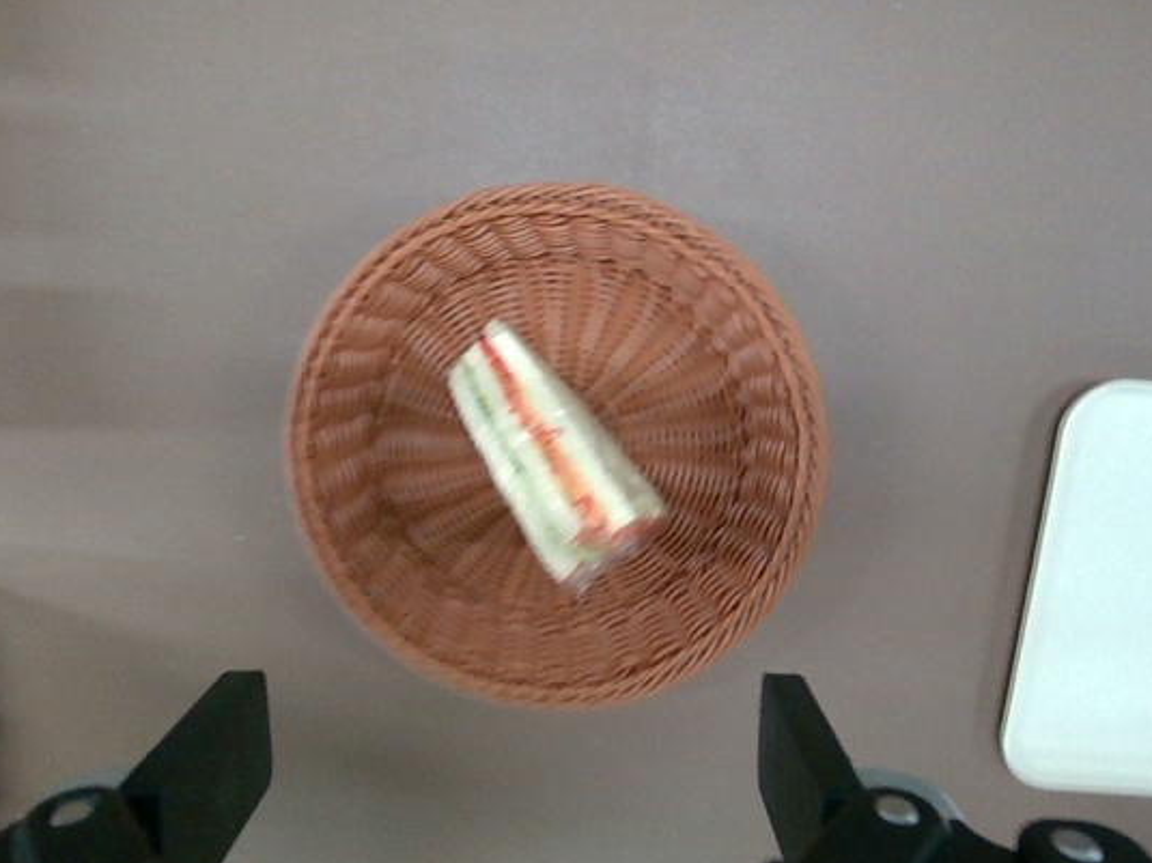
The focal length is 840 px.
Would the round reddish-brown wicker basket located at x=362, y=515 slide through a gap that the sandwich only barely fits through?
No
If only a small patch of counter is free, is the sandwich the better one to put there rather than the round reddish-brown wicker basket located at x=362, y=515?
Yes
